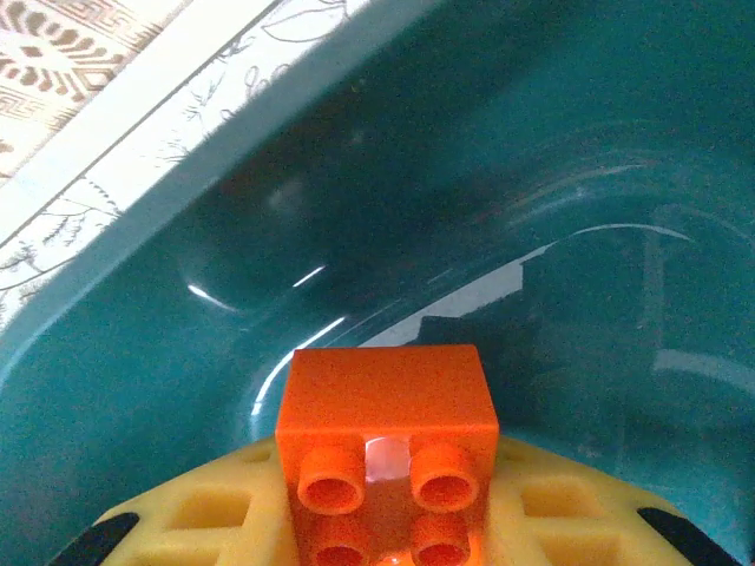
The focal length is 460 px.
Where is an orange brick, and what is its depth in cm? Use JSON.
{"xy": [387, 407], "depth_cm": 7.4}
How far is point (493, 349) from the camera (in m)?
0.104
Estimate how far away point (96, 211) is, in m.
0.158
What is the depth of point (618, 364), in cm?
9.4
